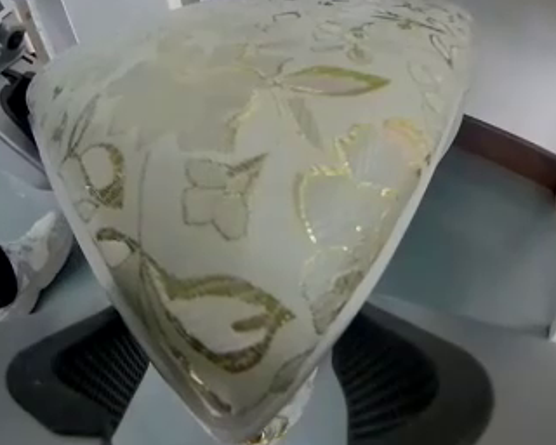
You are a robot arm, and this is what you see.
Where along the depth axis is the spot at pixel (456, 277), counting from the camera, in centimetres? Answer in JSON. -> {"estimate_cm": 48.1}
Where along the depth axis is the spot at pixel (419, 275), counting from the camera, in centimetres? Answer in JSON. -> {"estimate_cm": 48.0}
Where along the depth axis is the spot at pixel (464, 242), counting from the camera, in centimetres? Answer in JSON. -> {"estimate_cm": 51.9}
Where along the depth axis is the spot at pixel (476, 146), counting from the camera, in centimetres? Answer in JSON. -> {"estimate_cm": 63.8}
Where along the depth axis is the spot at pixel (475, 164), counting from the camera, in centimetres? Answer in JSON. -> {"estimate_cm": 64.0}
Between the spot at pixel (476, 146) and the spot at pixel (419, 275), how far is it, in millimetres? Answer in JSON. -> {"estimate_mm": 444}
